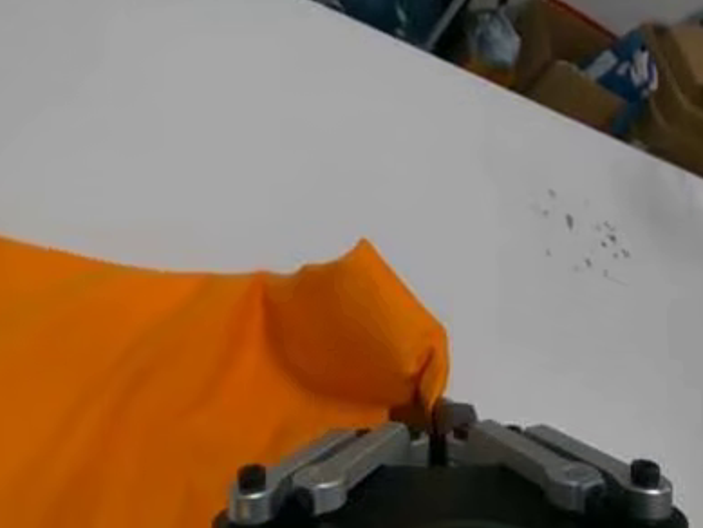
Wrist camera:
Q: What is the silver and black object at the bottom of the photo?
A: It is a mechanical gripper.
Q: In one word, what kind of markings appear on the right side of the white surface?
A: Specks
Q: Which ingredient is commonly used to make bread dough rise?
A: Yeast
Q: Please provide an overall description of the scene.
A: A metal gripper is holding the edge of a piece of orange fabric over a white surface. Beyond the edge of that surface, brown boxes and assorted items are visible in the background.
Q: distance camera the orange cloth near column 87, row 402
Measure in centimeters.
A: Around 27.5 cm
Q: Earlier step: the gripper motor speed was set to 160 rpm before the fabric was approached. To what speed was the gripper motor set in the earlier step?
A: 160 rpm
